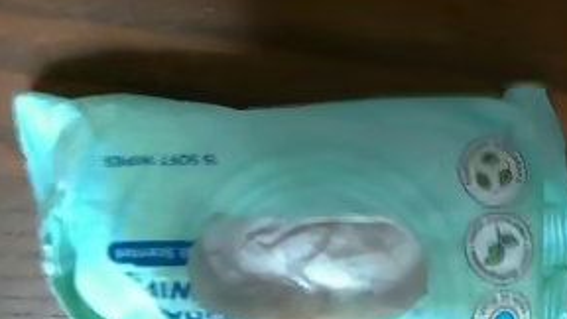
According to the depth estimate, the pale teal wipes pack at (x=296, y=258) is 12.1 cm from the camera.
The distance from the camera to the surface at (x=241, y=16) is 14.9 cm.
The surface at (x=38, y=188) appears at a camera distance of 13.9 cm.
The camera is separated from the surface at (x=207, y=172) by 12.5 cm.
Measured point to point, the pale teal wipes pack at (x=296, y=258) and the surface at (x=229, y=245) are 1.3 cm apart.
